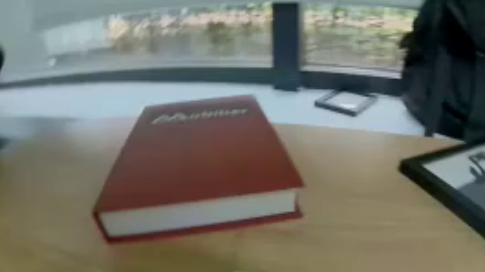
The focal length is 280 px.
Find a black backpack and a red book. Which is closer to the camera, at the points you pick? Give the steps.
Black backpack: pixel (484, 70), depth ≈ 43.5 cm
Red book: pixel (207, 165), depth ≈ 24.3 cm
Compare the depths: 24.3 < 43.5
Closer to the camera: red book
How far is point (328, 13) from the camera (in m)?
0.678
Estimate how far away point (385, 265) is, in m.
0.194
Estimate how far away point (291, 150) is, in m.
0.337
